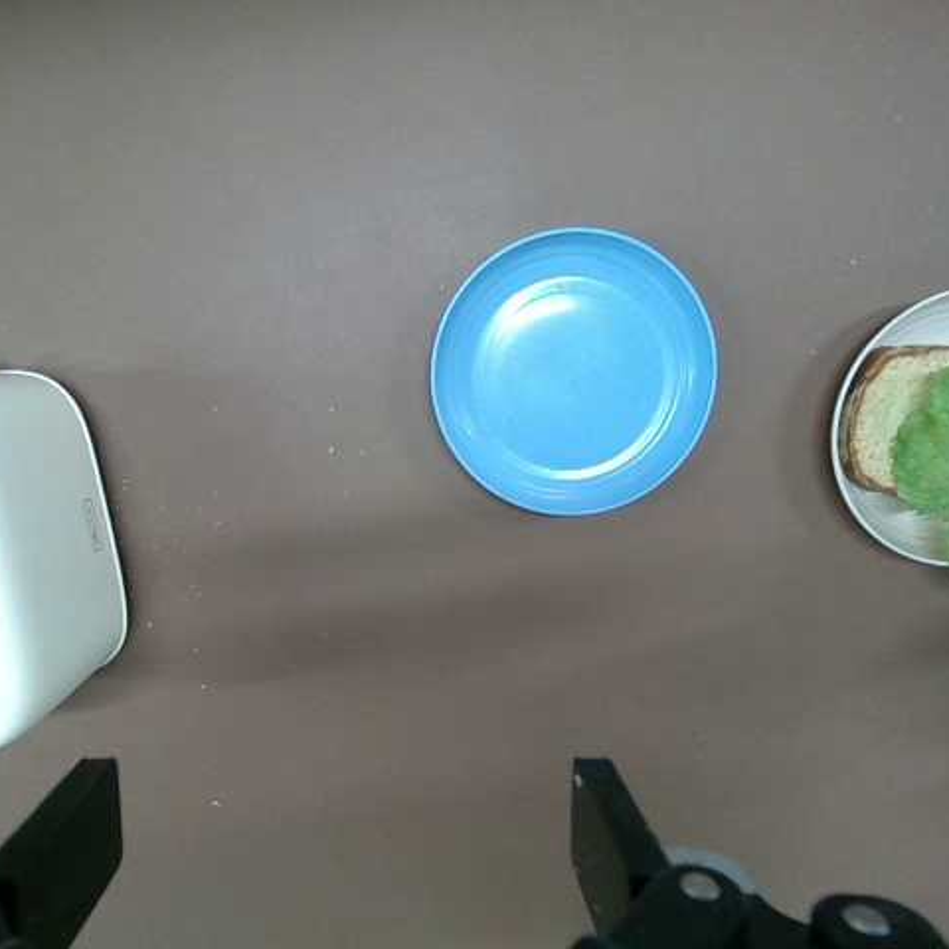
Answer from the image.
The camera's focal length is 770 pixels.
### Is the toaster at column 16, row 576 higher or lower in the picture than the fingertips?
higher

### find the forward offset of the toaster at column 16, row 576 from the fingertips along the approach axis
approx. 27.1cm

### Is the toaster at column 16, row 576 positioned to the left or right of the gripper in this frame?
left

